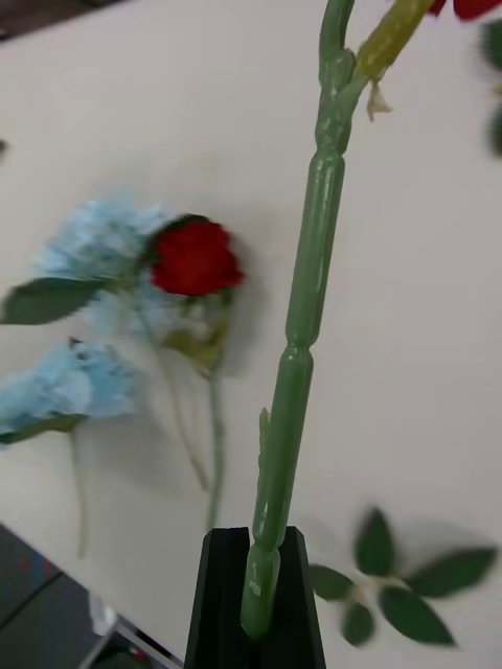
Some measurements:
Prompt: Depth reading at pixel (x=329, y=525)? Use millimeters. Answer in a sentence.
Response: That's 358 mm.

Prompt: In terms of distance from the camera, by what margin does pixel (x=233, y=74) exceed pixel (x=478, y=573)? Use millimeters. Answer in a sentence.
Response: Pixel (x=233, y=74) is farther by 105 mm.

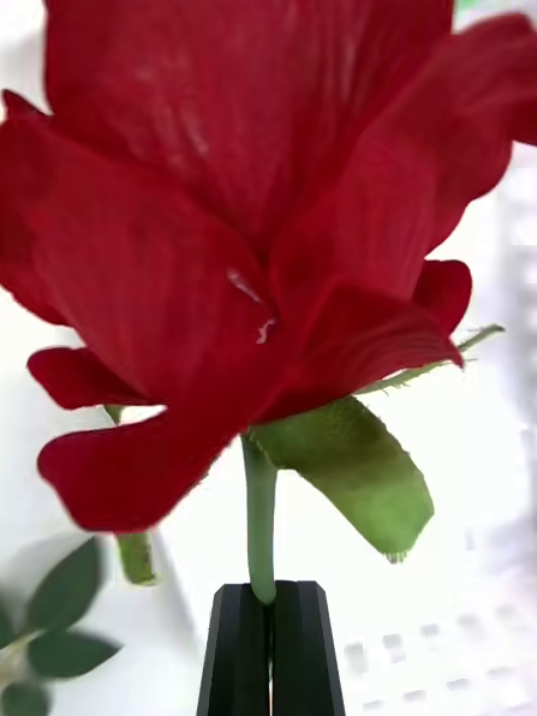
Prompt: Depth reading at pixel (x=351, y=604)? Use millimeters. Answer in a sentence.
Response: That's 309 mm.

